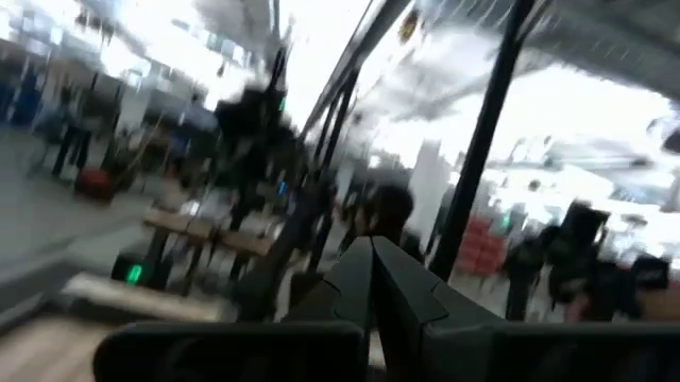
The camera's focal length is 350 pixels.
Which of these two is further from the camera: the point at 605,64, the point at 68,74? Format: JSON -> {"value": "point at 68,74"}
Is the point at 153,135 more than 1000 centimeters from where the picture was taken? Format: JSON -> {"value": false}
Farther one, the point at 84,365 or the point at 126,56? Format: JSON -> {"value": "point at 126,56"}
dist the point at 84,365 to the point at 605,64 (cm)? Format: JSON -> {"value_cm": 370}
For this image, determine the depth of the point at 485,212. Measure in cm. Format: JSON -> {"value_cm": 466}
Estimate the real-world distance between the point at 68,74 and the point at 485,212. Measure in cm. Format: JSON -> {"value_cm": 601}
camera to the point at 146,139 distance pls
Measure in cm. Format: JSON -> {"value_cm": 498}
